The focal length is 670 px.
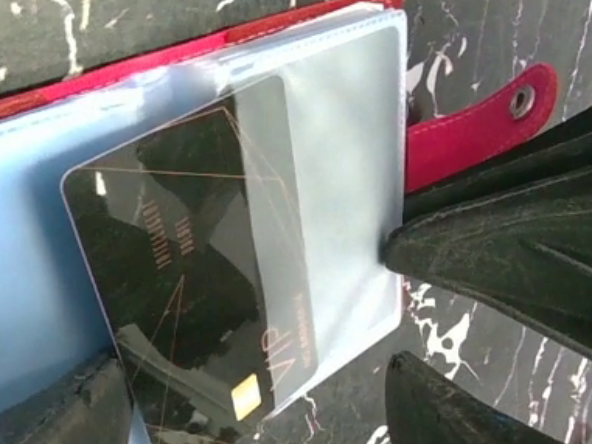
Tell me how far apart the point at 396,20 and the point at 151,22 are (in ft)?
0.199

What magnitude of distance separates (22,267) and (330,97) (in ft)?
0.249

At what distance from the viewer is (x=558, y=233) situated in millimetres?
168

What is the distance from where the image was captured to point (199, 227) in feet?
0.447

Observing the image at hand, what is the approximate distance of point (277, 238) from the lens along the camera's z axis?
0.154 meters

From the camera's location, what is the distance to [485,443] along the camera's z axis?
90 millimetres

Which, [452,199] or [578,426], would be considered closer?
[452,199]

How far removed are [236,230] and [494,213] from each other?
0.067 metres

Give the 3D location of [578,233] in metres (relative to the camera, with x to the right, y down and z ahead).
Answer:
(0.069, 0.003, 0.167)

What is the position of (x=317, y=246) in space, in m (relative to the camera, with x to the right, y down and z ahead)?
(0.005, 0.006, 0.165)

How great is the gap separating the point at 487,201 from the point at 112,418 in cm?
10.7

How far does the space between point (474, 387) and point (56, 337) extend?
0.211 meters

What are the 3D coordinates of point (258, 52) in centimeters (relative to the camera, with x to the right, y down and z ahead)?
(-0.8, -3.4, 14.0)

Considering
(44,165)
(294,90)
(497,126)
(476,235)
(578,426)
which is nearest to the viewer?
(44,165)

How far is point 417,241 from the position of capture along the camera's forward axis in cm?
17.8

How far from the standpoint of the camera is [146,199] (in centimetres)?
12.5

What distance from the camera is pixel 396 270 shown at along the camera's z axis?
7.32 inches

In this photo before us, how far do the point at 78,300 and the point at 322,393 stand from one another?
0.106m

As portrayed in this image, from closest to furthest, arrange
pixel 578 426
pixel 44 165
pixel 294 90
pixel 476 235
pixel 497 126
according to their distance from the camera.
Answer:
pixel 44 165, pixel 294 90, pixel 476 235, pixel 497 126, pixel 578 426

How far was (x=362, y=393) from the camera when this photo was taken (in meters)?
0.229

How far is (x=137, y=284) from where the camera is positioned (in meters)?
0.129

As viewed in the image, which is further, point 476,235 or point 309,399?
point 309,399

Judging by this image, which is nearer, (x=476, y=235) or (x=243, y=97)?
(x=243, y=97)
